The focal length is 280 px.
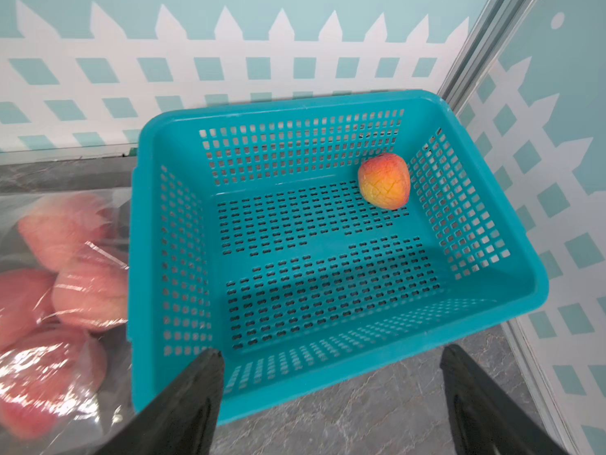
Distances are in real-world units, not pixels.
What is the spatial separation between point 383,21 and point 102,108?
0.383 m

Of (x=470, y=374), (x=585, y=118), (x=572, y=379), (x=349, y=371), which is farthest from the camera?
(x=572, y=379)

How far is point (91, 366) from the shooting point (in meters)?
0.249

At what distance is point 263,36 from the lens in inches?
13.11

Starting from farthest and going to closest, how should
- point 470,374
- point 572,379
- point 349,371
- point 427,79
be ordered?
point 427,79 → point 572,379 → point 349,371 → point 470,374

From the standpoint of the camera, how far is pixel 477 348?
316mm

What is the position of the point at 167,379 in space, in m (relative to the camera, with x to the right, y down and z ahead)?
(-0.096, 0.101, 0.213)

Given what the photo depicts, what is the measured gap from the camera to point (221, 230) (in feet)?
1.173

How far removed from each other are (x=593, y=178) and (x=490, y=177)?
99 mm

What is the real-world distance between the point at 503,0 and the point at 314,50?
0.245 meters

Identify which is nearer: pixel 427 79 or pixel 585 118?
pixel 585 118

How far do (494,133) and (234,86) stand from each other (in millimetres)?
381

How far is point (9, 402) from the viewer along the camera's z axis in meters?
0.230

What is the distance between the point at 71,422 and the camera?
0.242 m

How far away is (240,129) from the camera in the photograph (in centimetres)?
31.3

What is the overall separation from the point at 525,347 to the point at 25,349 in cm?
52.2

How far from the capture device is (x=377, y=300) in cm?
32.9

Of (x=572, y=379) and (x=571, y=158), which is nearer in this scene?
(x=571, y=158)

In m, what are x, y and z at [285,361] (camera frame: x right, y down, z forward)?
(-0.014, 0.109, 0.250)

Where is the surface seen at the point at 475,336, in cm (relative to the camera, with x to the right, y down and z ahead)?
(21.2, 12.4, 32.2)

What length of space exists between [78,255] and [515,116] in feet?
1.705

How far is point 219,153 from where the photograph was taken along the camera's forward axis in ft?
1.093

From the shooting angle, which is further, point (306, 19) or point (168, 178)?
point (306, 19)
